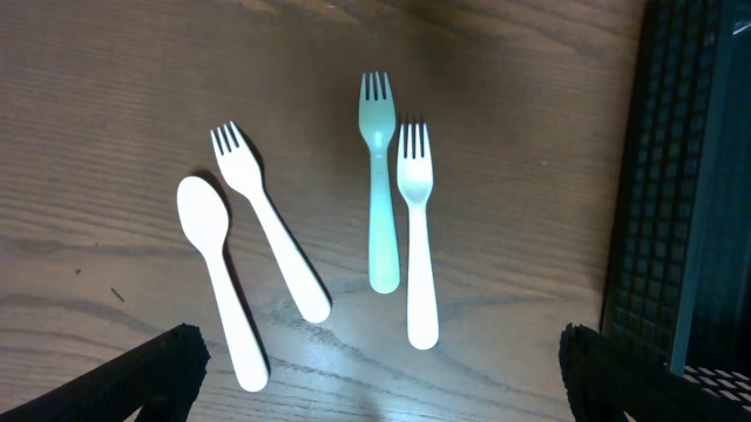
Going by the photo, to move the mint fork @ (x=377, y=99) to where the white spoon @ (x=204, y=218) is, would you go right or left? left
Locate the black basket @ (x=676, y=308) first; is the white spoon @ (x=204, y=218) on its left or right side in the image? left
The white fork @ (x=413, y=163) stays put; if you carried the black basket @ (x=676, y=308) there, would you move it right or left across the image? left
